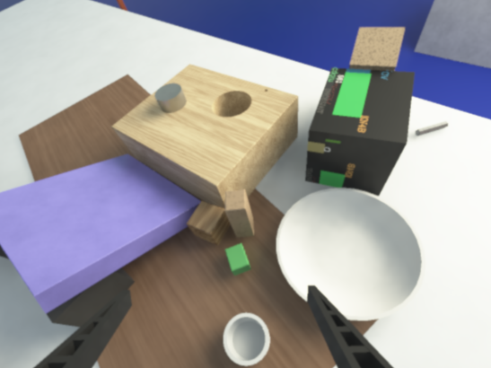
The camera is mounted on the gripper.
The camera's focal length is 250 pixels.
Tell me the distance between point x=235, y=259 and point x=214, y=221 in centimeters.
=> 5
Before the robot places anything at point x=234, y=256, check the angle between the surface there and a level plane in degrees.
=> 0
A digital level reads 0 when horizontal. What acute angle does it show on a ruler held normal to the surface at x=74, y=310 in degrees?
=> 0
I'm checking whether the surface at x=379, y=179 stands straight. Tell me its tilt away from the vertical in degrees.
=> 0
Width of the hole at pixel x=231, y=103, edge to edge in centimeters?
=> 5
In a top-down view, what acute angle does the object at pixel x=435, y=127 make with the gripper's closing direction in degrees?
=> 12
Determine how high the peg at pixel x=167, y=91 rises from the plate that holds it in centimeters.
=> 2
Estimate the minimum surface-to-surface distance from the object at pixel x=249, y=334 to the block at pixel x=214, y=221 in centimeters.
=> 8
